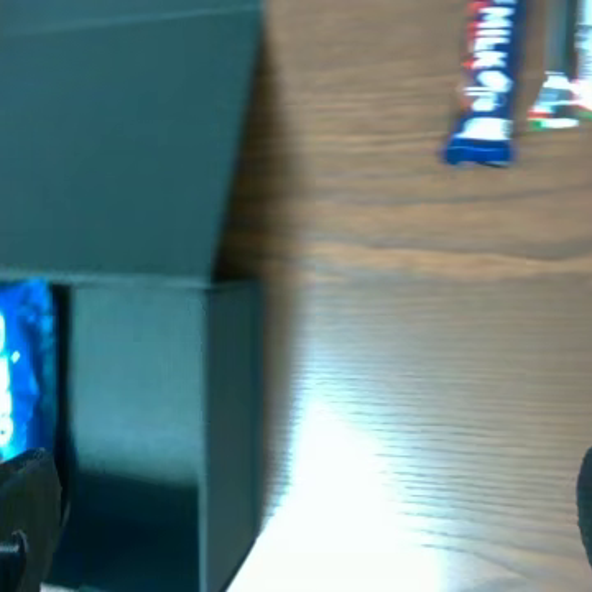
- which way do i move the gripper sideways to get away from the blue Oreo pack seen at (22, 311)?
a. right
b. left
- a
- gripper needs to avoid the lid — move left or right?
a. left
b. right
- b
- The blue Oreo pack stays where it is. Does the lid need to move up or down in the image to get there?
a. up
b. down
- b
